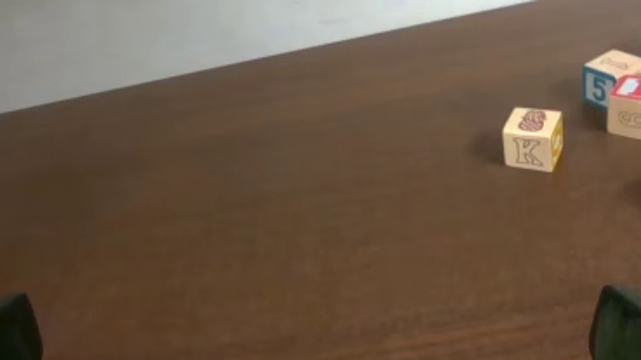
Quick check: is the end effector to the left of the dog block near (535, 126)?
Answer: yes
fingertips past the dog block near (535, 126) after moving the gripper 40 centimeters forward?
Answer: yes
